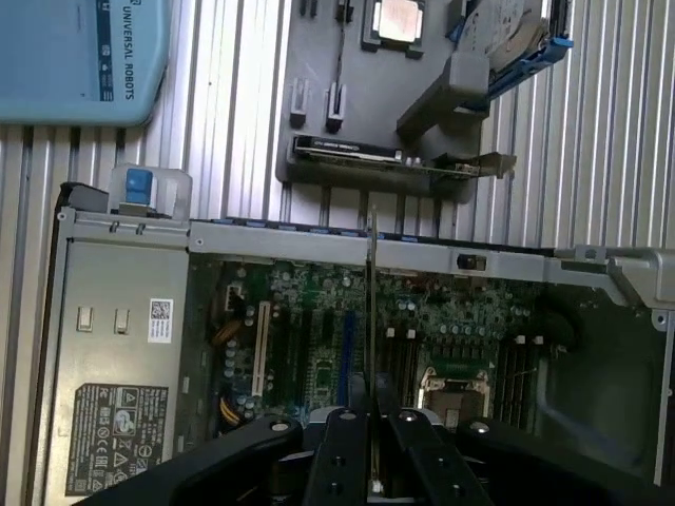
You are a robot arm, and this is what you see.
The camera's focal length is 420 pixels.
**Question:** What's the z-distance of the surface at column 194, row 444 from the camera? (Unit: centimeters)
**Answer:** Close to 31.6 cm.

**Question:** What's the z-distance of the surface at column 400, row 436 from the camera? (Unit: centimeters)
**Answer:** Close to 9.6 cm.

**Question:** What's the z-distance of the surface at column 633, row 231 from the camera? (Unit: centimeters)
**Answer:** Close to 46.7 cm.

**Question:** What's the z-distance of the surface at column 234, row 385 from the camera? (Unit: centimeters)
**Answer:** Close to 38.6 cm.

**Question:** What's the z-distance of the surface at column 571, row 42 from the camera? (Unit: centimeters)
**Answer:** Close to 28.1 cm.

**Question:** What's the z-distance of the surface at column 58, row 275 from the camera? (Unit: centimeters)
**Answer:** Close to 22.7 cm.

